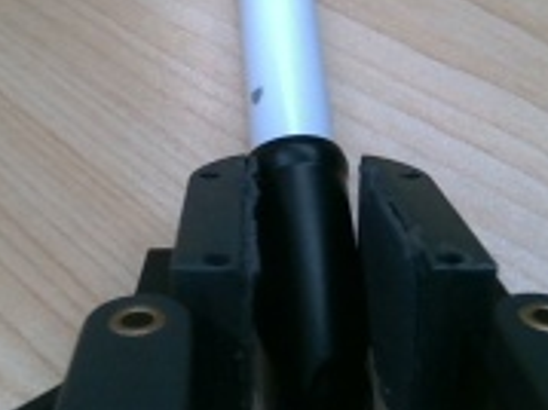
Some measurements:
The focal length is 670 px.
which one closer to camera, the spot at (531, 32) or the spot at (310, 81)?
the spot at (310, 81)
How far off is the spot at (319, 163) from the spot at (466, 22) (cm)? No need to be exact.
6 centimetres
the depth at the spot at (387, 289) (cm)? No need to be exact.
8 centimetres
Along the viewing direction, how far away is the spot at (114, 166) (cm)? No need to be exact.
12 centimetres
